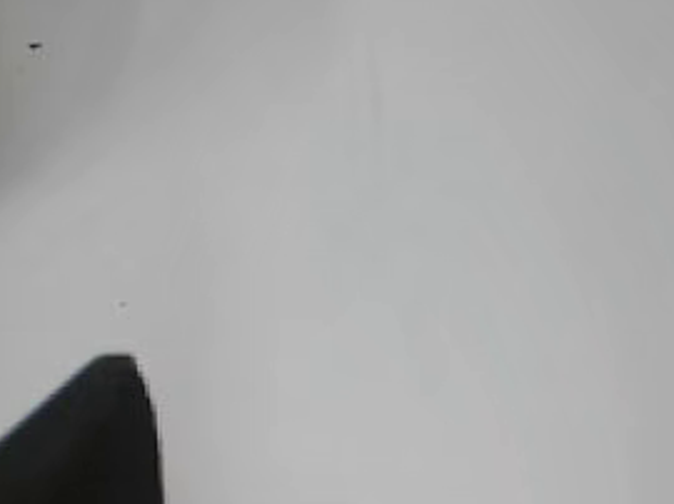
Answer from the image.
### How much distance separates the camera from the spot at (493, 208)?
about 392 mm

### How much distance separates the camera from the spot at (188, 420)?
about 364 mm

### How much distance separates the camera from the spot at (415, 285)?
about 379 mm

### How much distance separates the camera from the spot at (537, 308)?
about 369 mm

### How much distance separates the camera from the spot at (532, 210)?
about 390 mm

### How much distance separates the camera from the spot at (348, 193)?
about 403 mm

